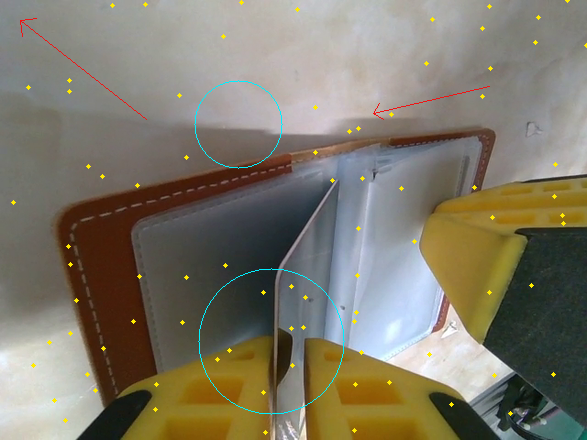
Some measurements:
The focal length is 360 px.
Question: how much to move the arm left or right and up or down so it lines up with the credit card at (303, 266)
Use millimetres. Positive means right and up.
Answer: [+4, +8]

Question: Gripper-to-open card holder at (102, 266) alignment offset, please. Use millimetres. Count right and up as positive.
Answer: [-46, +24]

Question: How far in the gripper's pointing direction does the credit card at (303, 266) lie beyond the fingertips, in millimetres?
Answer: 30

